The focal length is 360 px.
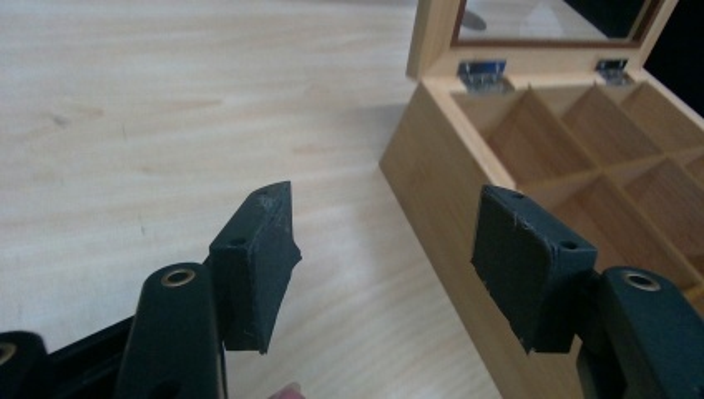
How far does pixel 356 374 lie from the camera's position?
17.4cm

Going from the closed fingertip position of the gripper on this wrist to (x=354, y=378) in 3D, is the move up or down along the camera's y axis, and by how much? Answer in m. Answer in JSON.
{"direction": "down", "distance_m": 0.078}

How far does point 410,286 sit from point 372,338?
0.127ft

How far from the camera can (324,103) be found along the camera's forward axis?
28.0 cm

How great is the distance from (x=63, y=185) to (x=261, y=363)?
0.14 meters

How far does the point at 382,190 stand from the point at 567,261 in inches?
6.92

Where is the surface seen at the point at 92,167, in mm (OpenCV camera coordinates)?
(-146, -18, 201)

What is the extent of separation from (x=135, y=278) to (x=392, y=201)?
15.3 cm

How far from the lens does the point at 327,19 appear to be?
35.3 centimetres

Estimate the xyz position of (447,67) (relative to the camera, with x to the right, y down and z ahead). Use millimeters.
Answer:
(54, -76, 206)

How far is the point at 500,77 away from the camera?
0.738ft

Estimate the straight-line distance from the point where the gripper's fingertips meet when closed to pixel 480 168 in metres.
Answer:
0.08

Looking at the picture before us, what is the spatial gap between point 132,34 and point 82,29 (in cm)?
3.2

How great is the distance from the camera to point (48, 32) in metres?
0.25

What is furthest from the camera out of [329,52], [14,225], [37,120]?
[329,52]

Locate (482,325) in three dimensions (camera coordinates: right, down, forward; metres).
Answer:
(0.069, 0.066, 0.190)

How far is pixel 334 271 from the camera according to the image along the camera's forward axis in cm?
20.2

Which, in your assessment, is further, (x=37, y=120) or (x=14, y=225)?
(x=37, y=120)

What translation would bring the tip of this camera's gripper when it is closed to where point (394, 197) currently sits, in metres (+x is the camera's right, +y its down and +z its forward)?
(0.019, -0.009, 0.130)

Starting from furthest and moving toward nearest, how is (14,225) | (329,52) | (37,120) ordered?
(329,52) > (37,120) > (14,225)

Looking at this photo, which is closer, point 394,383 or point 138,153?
point 394,383

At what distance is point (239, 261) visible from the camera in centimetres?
7.1

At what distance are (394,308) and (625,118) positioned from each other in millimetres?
206

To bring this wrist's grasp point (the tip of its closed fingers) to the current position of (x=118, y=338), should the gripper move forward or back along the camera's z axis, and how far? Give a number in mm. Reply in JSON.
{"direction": "back", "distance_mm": 50}

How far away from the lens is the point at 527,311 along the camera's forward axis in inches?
3.12

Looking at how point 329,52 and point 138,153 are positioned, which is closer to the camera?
point 138,153

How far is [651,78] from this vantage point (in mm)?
290
